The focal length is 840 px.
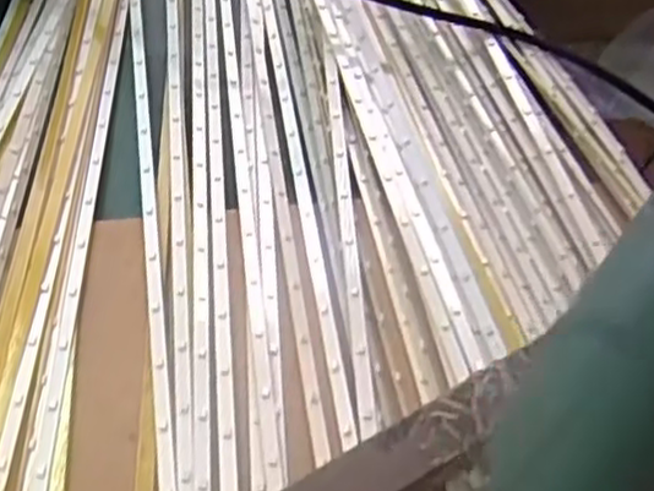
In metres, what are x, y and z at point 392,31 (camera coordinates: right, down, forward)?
(0.033, -0.112, 0.437)

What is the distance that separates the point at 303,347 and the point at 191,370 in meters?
0.043

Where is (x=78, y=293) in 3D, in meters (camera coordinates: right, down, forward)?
(-0.100, 0.020, 0.329)

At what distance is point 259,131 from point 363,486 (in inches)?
7.14

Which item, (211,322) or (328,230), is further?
(328,230)

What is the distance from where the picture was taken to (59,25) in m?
0.422

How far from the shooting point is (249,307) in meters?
0.329

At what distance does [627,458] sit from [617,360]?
1.9 cm

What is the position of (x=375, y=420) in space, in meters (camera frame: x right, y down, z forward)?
(0.016, 0.060, 0.302)

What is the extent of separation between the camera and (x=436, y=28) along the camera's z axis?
1.398 feet

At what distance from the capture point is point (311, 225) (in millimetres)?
357

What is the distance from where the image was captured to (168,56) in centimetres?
42.2

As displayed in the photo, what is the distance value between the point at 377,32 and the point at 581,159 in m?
0.121

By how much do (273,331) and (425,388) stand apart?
0.059 meters

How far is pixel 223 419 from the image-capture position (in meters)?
0.298

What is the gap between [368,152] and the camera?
1.250 feet

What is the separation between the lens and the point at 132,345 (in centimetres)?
31.7

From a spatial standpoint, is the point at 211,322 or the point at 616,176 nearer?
the point at 211,322

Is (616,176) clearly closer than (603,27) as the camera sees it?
Yes

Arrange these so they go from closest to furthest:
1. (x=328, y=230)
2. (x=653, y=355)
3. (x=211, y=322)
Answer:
(x=653, y=355) → (x=211, y=322) → (x=328, y=230)

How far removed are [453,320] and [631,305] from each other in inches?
5.80

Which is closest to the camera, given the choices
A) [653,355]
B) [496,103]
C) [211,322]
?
[653,355]

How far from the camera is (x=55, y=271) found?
1.080 ft
